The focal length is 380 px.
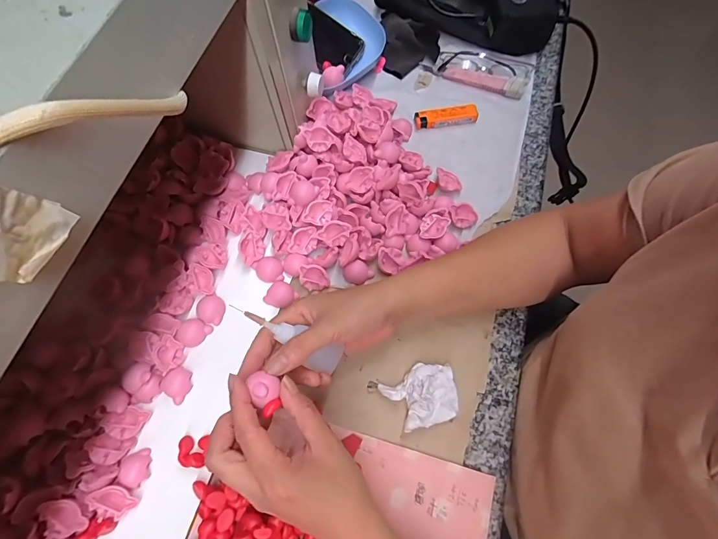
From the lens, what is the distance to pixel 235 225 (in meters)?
0.425

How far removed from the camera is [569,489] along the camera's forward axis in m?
0.254

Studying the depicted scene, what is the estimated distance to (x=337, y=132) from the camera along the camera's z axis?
1.518 feet

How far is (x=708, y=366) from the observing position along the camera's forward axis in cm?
20.5

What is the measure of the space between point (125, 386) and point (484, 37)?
2.048 ft

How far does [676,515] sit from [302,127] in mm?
453

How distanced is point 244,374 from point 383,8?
0.566m

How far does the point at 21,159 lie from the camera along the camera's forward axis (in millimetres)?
162

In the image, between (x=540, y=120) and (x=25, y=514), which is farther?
(x=540, y=120)

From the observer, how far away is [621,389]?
249mm

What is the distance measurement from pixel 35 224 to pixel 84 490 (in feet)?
0.882

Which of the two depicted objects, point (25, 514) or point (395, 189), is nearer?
point (25, 514)

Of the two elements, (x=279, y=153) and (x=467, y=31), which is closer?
(x=279, y=153)

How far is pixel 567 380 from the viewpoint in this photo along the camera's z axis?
290mm

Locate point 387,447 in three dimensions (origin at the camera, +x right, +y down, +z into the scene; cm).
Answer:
(2.7, 16.9, 35.7)

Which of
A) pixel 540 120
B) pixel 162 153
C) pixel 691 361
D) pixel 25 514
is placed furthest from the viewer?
pixel 540 120

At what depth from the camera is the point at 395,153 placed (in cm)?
44.7

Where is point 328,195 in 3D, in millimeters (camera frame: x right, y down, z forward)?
(-35, -85, 431)

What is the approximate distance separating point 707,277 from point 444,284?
0.179 meters

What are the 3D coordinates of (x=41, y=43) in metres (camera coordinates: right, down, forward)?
(-0.151, -0.108, 0.178)

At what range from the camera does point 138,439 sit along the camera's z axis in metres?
0.349

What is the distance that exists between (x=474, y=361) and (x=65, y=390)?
0.394 metres

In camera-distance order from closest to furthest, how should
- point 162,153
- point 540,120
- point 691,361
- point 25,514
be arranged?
point 691,361
point 25,514
point 162,153
point 540,120
